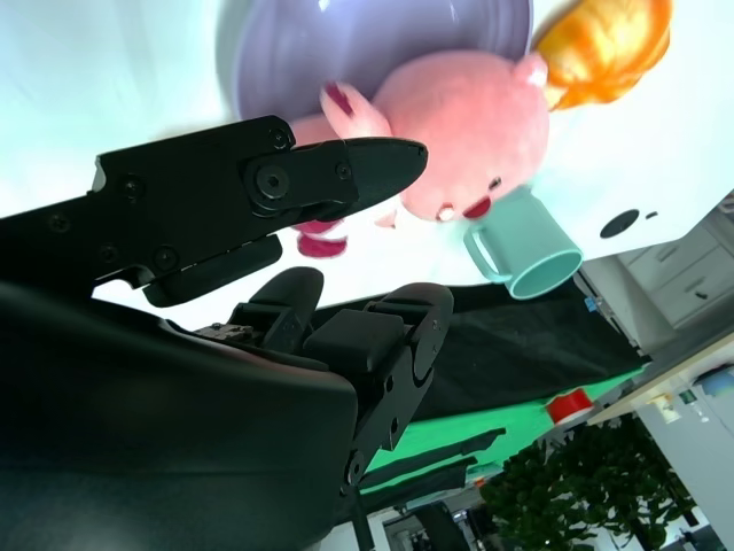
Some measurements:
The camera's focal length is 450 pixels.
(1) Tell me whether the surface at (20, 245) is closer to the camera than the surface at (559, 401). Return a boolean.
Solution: True
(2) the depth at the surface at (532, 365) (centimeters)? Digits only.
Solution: 91.3
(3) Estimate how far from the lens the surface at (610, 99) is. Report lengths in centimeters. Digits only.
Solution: 34.9
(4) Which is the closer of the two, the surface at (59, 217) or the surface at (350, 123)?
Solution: surface at (59, 217)
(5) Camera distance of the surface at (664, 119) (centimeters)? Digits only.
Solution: 46.2
